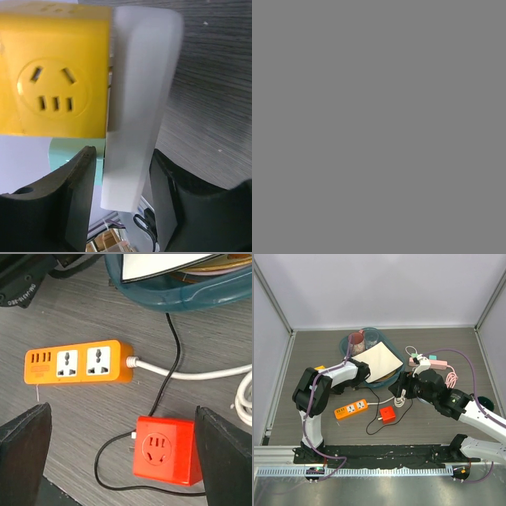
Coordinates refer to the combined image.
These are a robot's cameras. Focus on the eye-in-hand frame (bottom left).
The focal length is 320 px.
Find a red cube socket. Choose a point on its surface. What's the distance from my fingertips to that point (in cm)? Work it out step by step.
Where the fingertips would meet: at (120, 414), depth ≈ 14.9 cm
Red cube socket: at (166, 449), depth ≈ 29.9 cm
Forward = object depth - fingertip depth = 29.9 - 14.9 = 15.0 cm
Right of the fingertips ≈ 4.0 cm
Down from the fingertips ≈ 5.1 cm
Total distance = sqrt(forward^2 + right^2 + down^2) = sqrt(15.0^2 + 4.0^2 + 5.1^2) = 16.3 cm
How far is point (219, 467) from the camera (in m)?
0.110
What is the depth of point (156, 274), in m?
0.297
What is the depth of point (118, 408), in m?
0.400
